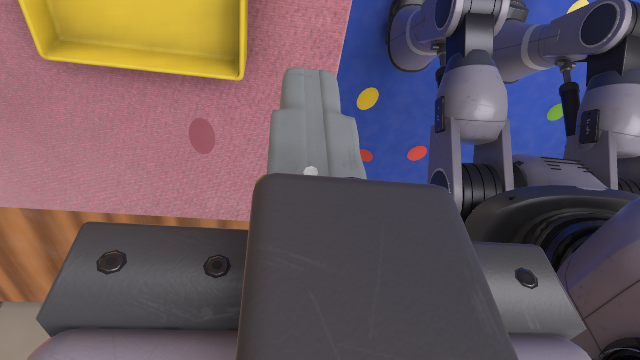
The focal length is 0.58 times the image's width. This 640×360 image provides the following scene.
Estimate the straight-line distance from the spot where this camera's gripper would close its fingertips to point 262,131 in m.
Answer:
0.255

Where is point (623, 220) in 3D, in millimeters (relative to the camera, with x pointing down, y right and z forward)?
(41, 311, 389)

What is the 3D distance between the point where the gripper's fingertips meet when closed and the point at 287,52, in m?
0.206

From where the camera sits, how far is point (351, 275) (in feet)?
0.150

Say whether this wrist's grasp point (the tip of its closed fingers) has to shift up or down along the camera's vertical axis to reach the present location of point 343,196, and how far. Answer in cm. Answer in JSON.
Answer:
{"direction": "down", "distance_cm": 3.5}

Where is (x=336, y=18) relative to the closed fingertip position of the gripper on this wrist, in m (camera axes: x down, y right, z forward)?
(-0.104, 0.020, 0.168)

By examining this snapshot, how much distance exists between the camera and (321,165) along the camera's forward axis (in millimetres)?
107

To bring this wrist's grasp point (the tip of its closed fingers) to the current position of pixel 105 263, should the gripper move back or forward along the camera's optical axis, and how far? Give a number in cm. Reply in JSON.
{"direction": "back", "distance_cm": 9.0}

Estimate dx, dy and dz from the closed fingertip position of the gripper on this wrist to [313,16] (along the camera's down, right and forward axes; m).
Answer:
(-0.105, 0.000, 0.166)

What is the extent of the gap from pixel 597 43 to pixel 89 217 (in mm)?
936

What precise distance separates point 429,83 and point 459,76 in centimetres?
63.9

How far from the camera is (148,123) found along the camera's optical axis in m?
0.389

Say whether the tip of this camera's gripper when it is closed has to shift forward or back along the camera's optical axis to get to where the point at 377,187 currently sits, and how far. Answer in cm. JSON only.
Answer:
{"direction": "back", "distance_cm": 9.7}

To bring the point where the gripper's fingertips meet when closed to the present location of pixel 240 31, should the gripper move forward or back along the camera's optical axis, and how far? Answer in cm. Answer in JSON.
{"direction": "forward", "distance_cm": 14.1}

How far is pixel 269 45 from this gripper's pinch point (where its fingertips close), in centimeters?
20.5

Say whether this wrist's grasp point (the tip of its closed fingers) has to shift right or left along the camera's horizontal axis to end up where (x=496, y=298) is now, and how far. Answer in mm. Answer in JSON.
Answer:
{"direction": "right", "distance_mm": 39}

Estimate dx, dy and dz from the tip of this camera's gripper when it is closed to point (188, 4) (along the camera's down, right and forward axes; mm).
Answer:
(-109, -101, 153)

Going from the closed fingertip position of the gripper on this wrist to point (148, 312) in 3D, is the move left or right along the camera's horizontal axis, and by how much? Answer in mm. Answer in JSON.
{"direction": "left", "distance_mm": 22}

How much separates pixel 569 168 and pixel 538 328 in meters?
0.700

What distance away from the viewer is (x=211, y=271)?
6.7cm
